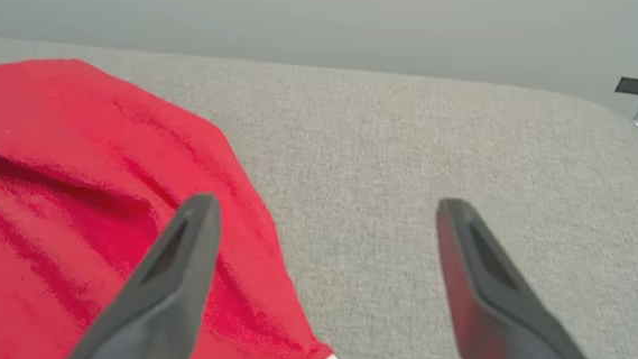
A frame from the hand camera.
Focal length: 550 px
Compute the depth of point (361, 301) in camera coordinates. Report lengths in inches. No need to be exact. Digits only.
11
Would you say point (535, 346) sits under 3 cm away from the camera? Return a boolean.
False
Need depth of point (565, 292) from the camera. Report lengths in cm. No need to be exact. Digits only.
30
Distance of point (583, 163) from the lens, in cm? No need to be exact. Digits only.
39
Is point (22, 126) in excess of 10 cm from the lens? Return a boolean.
True
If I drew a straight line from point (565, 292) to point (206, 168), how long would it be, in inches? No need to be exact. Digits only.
8
